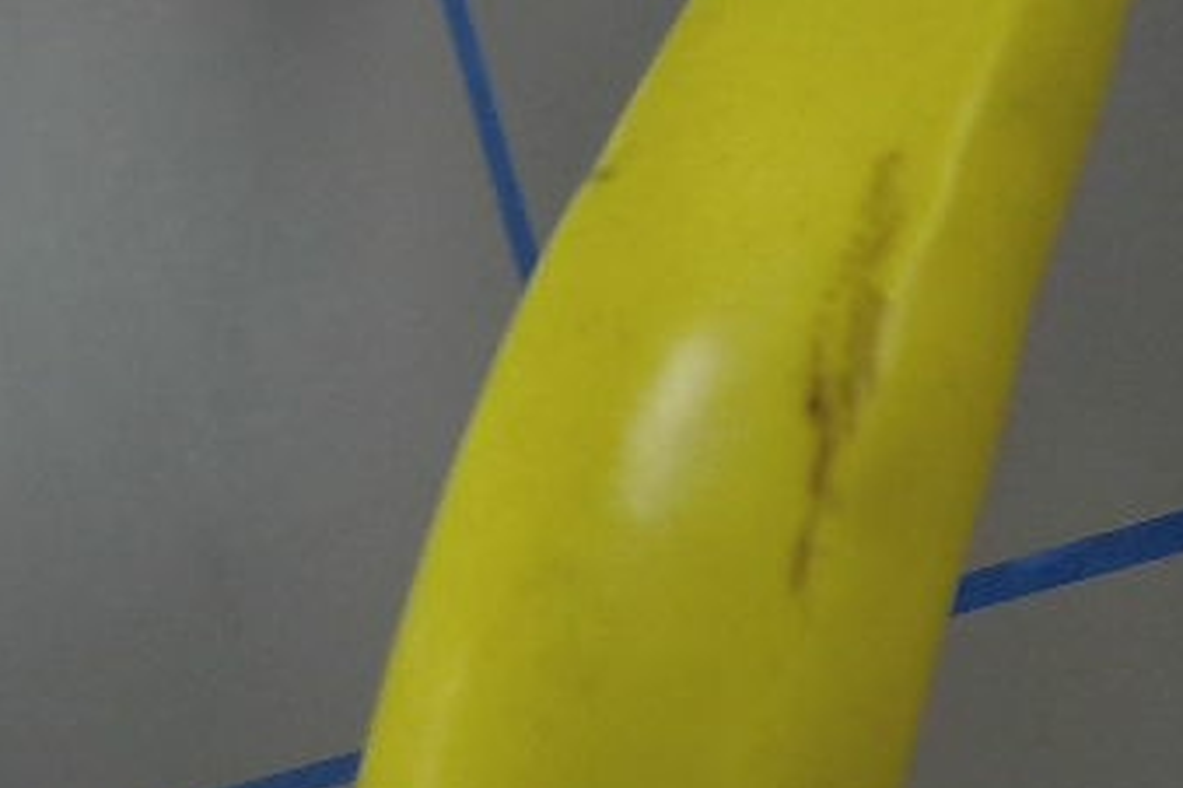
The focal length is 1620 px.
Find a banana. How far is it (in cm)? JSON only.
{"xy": [687, 569], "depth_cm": 11.5}
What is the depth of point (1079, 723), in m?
0.417
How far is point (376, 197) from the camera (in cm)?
60.0
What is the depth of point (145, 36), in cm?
69.7
